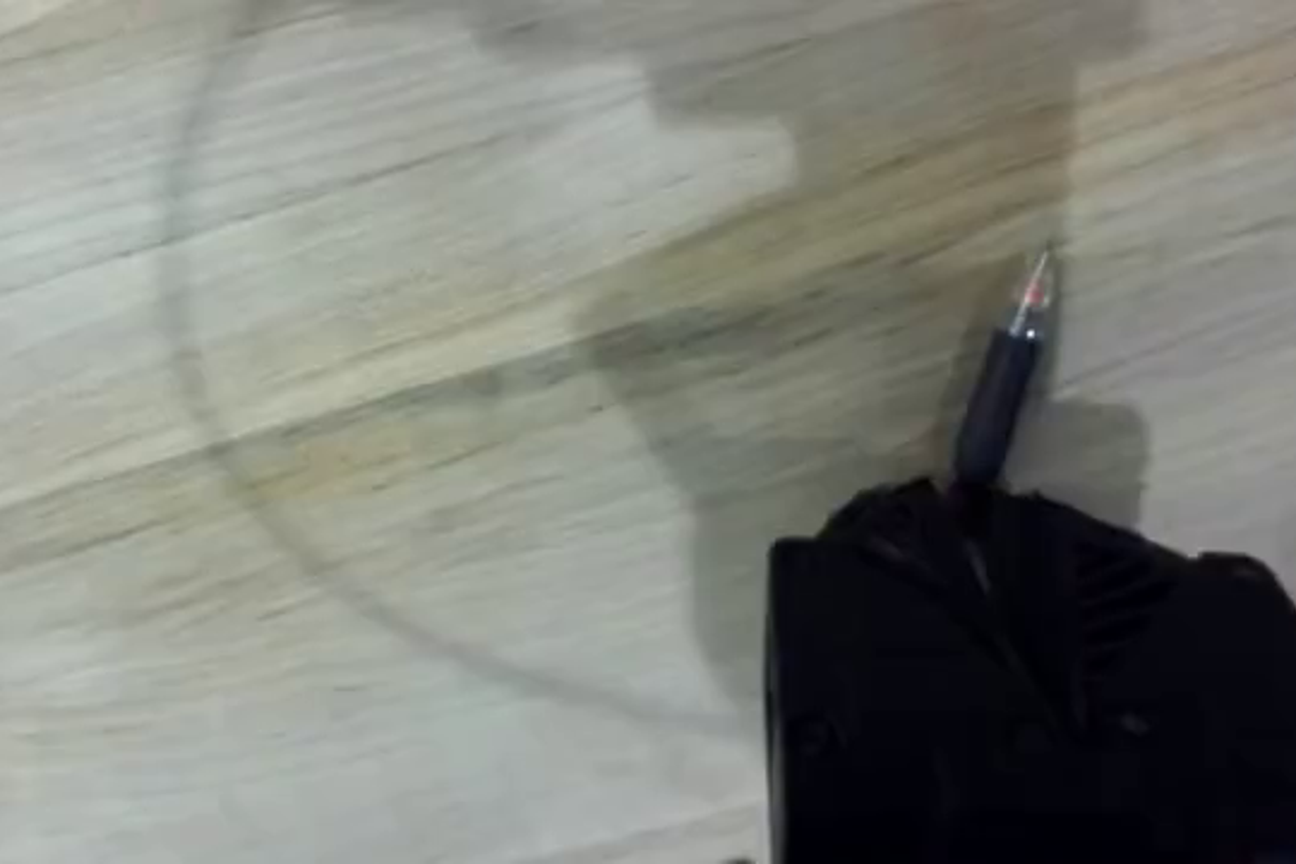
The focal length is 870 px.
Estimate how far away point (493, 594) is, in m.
0.219
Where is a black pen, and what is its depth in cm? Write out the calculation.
Position in the image: (1009, 368)
Edge pixels: (967, 486), (1051, 248)
Span in the image = √((1051 − 967)² + (486 − 248)²) = 252 px
Physical span ≈ 5.6 cm
Depth = focal length × physical span ÷ span in the image = 870 × 5.6 ÷ 252 = 19.3 cm
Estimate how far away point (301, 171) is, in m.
0.186
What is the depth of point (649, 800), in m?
0.240
